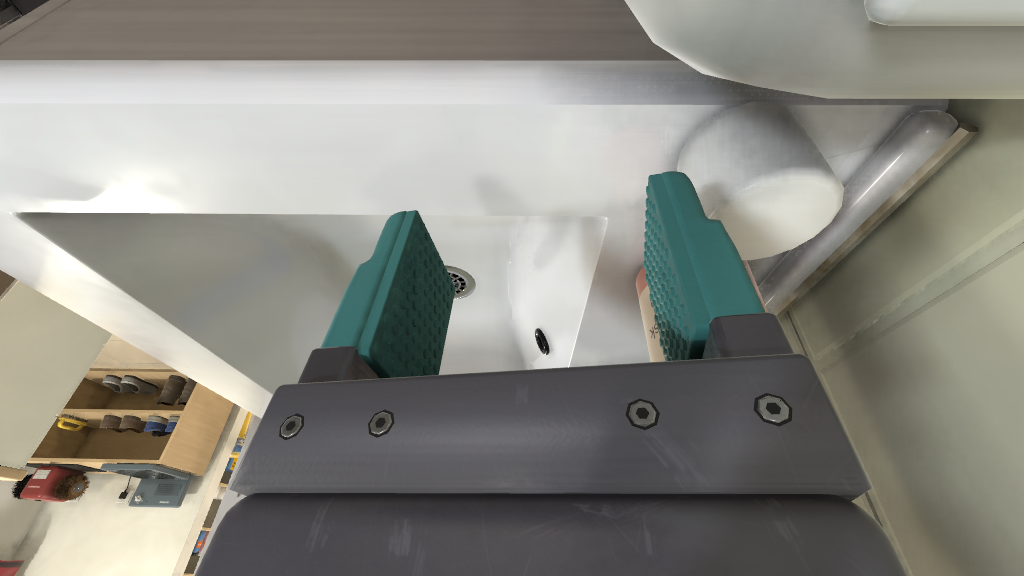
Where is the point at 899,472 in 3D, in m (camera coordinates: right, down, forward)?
(0.160, 0.076, 0.164)

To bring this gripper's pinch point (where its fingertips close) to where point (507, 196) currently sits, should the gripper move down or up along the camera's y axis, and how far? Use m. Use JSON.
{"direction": "up", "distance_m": 0.026}

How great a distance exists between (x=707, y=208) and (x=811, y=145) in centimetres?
3.7

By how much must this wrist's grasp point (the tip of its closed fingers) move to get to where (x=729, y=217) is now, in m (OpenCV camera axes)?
(0.067, -0.009, 0.007)

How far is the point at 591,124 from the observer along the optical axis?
0.152 m

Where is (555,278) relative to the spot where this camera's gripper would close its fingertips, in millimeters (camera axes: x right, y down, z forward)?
(24, 9, 163)

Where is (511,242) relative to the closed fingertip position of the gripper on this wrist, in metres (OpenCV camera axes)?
(-0.009, -0.025, 0.229)

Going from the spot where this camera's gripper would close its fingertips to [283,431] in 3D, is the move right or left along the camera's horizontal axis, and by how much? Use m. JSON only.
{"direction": "left", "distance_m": 0.049}

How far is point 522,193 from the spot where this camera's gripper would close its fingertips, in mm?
58

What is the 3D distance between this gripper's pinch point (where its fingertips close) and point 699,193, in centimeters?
6.5

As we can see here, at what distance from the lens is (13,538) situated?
2488 mm

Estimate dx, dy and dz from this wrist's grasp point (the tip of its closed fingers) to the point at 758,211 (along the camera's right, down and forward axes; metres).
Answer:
(0.075, -0.010, 0.005)

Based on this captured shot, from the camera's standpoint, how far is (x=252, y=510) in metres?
0.063

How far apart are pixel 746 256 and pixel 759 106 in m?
0.054

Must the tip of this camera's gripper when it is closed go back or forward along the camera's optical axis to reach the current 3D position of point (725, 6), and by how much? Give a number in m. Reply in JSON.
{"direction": "back", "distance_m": 0.062}

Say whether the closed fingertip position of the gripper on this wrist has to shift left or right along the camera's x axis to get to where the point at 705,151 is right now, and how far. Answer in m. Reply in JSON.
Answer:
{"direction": "right", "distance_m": 0.063}

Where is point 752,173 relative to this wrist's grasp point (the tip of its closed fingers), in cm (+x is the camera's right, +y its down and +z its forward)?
(6.9, -2.1, -0.3)

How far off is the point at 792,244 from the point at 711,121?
55 mm

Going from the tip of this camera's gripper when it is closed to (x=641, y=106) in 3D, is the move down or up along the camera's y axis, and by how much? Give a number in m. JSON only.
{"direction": "up", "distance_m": 0.051}

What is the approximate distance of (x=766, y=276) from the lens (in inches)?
9.01
